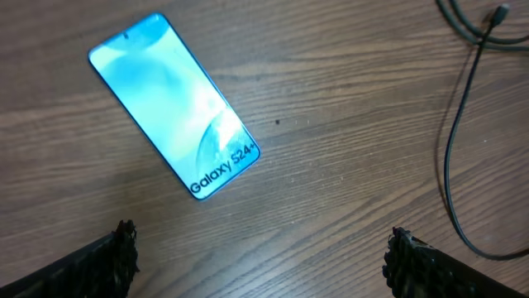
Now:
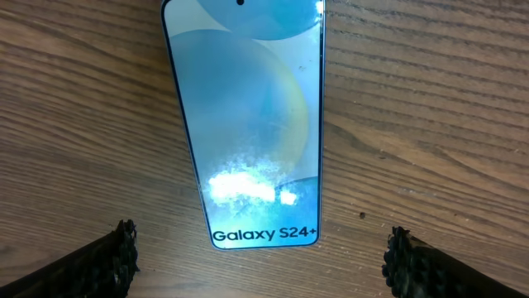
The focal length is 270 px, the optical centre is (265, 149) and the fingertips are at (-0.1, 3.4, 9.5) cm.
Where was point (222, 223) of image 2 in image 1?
[191, 176]
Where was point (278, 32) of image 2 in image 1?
[151, 41]
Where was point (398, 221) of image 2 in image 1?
[303, 113]
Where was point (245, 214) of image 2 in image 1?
[201, 160]
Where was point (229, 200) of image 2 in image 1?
[185, 155]
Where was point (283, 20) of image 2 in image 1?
[151, 33]
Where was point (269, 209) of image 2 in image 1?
[213, 146]
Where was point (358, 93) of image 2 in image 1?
[217, 52]
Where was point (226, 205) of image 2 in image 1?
[185, 160]
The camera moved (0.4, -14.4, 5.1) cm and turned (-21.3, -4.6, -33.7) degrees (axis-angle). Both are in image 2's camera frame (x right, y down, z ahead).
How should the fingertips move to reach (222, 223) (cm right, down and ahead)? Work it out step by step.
Same point in image 1: (191, 176)
Lens distortion: small
With the camera's turn undone = (191, 176) rotated by (21.3, 4.6, 33.7) degrees = (236, 38)
Shift in y = 38 - 223 = -185 px
Pixels from centre = 38 - 149 = -111 px
Depth = (focal length * move down - pixels from centre * move ahead) / shift = (270 * (-14.4) - (-111) * 5.1) / (-185) = (-3888 - (-566.1)) / (-185) = -3321.9 / (-185) = 18.0 cm
Right of the camera = (x - centre x) * depth / focal length = (222 - 265) * 18.0 / 270 = -2.9 cm
Down from the camera = (y - centre y) * depth / focal length = (223 - 149) * 18.0 / 270 = 4.9 cm
Offset = (right, down, depth) - fingertips = (-2.9, 4.9, 18.0) - (-0.1, 3.4, 9.5) = (-2.8, 1.5, 8.5) cm
Between the fingers? no
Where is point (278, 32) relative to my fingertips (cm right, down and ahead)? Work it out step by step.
Same point in image 1: (151, 41)
Lens distortion: small
With the camera's turn undone = (151, 41) rotated by (21.3, 4.6, 33.7) degrees = (279, -152)
Shift in y = -152 - 32 = -184 px
Pixels from centre = -152 - 149 = -301 px
Depth = (focal length * move down - pixels from centre * move ahead) / shift = (270 * (-14.4) - (-301) * 5.1) / (-184) = (-3888 - (-1535.1)) / (-184) = -2352.9 / (-184) = 12.8 cm
Right of the camera = (x - centre x) * depth / focal length = (278 - 265) * 12.8 / 270 = 0.6 cm
Down from the camera = (y - centre y) * depth / focal length = (32 - 149) * 12.8 / 270 = -5.5 cm
Offset = (right, down, depth) - fingertips = (0.6, -5.5, 12.8) - (-0.1, 3.4, 9.5) = (0.7, -8.9, 3.3) cm
Between the fingers? no
